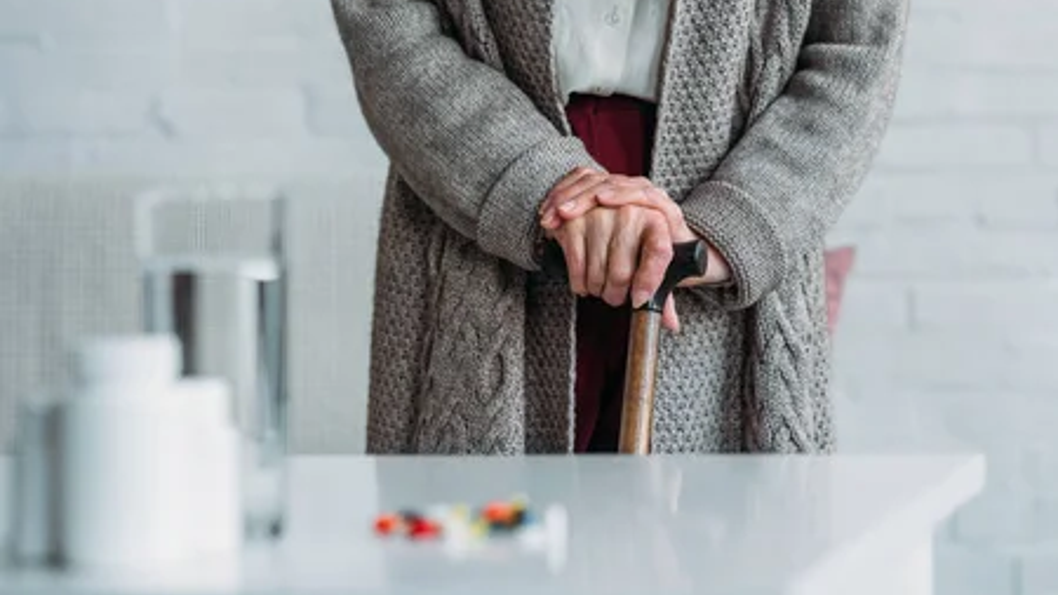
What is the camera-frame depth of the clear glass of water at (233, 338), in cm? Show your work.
Edges: (249, 187), (249, 535)
Real size across the line of sight ≈ 16.7 cm
Size in pixels = 535 - 187 = 348 px
Focal length ≈ 3750 px
Distance = focal length × real size / size in pixels = 3750 × 16.7 / 348 = 180.0 cm
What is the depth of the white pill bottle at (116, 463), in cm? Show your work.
Edges: (116, 335), (122, 565)
Real size across the line of sight ≈ 10.4 cm
Size in pixels = √((122 - 116)² + (565 - 335)²) = 230 px
Distance = focal length × real size / size in pixels = 3750 × 10.4 / 230 = 169.6 cm
